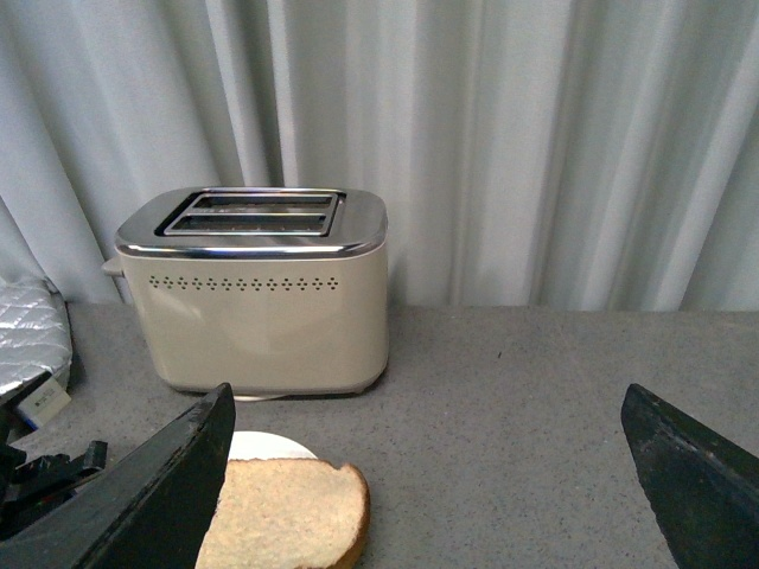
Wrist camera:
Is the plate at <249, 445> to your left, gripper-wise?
Yes
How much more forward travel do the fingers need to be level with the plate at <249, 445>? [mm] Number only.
219
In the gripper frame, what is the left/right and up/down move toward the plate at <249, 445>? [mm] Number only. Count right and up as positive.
[-125, -261]
